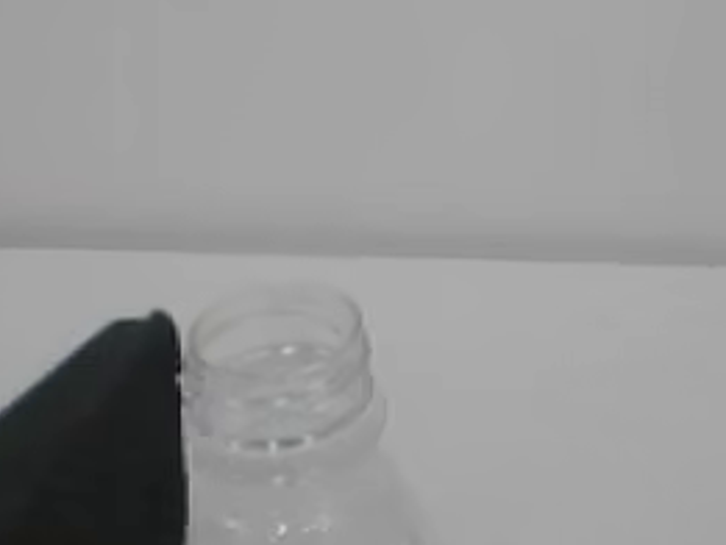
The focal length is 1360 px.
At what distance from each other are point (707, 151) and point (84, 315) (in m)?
0.257

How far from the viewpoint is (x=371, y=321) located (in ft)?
1.766

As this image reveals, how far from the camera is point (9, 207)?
0.617 metres

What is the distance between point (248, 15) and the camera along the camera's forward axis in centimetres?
54.7

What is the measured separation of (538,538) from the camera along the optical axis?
0.422 meters

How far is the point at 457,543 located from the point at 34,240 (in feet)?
0.923

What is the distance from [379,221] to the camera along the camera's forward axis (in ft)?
1.931

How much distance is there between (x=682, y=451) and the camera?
1.473ft

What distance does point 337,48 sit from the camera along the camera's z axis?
1.797 ft

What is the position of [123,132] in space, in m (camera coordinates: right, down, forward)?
(-0.099, -0.059, 0.587)

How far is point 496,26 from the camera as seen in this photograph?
530mm

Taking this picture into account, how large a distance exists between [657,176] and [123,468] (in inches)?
18.50

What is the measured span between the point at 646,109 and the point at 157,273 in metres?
0.214

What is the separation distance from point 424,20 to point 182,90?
0.349ft

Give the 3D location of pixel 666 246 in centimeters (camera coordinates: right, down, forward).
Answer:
(12.8, -1.0, 57.2)

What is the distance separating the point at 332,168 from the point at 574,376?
0.148 m

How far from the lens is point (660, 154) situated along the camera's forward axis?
549mm

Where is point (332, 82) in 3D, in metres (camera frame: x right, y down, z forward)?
(-0.013, -0.077, 0.556)
